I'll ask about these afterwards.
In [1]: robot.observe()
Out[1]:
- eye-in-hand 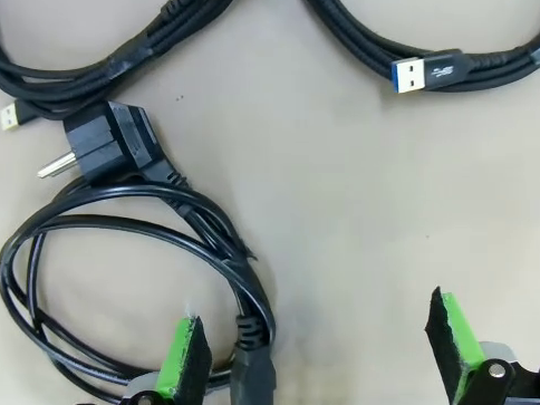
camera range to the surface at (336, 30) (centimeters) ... 16
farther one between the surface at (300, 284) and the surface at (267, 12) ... surface at (300, 284)
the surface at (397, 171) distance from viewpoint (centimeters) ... 18
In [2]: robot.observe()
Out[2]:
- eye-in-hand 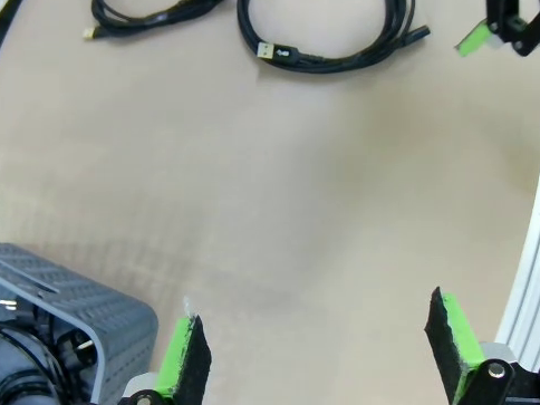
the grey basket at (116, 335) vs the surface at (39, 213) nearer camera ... grey basket at (116, 335)
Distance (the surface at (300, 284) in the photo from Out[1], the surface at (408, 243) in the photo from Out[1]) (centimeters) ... 6
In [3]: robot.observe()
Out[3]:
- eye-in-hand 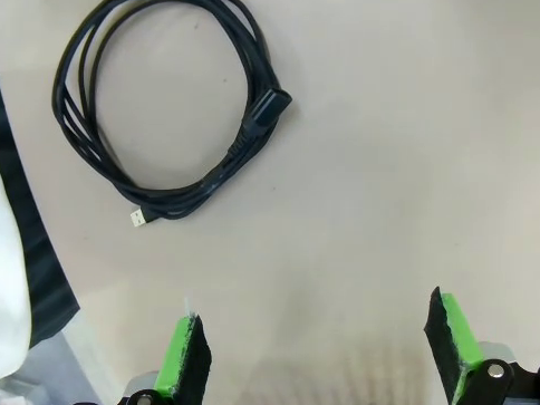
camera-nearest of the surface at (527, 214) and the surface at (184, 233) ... surface at (527, 214)
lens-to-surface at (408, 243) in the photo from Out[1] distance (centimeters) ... 20
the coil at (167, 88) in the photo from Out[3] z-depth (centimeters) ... 28
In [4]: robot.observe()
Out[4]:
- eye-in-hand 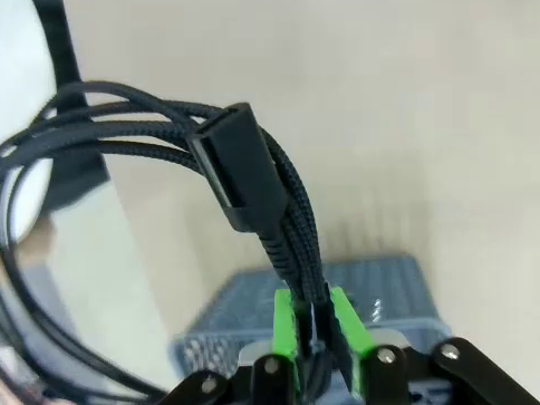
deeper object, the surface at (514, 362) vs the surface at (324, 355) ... surface at (514, 362)
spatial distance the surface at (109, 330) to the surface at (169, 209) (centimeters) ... 171
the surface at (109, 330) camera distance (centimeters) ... 184
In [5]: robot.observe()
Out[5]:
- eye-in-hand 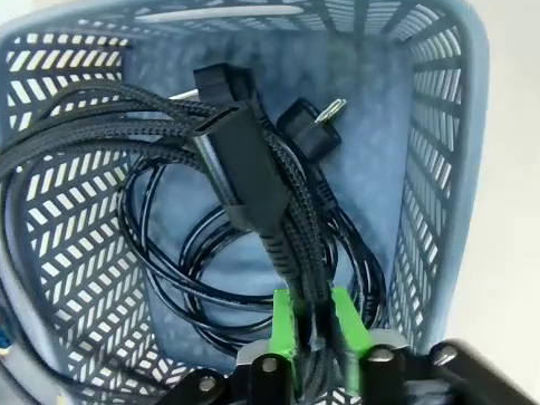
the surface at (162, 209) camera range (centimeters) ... 31
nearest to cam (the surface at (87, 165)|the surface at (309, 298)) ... surface at (309, 298)
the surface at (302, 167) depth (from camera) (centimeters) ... 24
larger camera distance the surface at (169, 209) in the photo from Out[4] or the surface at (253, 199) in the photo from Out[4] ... surface at (169, 209) in the photo from Out[4]
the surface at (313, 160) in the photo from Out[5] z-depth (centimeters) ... 24
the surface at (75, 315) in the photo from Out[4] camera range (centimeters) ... 186
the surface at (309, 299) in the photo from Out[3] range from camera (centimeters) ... 31
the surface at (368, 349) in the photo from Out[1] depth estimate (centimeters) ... 22
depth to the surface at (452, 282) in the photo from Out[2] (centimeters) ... 33
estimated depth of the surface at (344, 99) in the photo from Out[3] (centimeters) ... 26
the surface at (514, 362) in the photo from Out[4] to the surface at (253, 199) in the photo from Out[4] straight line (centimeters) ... 44
